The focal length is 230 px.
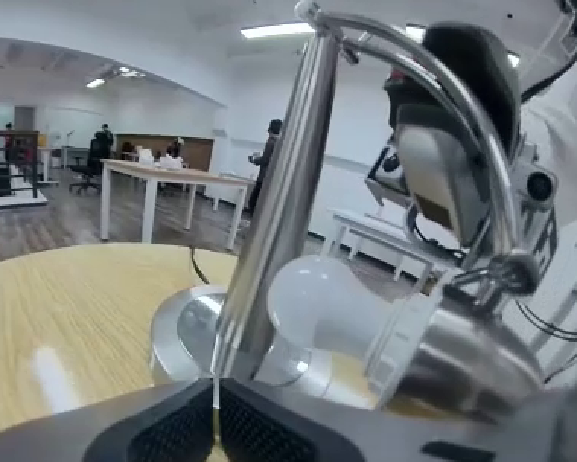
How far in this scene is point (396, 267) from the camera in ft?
12.570

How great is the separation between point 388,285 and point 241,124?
3.949 meters

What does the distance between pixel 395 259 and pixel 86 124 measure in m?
7.779

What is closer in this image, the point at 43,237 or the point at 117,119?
the point at 43,237

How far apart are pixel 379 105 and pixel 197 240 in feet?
11.867

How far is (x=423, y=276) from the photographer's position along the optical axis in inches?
68.46

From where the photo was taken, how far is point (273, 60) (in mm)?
4199

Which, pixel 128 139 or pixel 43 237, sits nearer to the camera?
pixel 43 237

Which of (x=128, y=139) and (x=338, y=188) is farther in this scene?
(x=128, y=139)

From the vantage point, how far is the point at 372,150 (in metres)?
3.900

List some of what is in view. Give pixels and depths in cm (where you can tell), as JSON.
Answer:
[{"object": "shade", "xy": [477, 365]}, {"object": "pole", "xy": [274, 179], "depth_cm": 14.0}]

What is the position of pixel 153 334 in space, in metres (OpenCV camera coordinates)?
(-0.091, 0.072, 0.130)

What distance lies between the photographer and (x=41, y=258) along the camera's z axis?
0.183 m

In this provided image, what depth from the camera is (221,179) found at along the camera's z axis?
1909mm

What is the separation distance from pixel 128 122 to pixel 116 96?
2.977ft

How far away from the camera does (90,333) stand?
131mm

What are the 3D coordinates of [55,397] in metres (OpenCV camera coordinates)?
(-0.140, 0.105, 0.072)

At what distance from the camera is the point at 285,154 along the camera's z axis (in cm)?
13.7
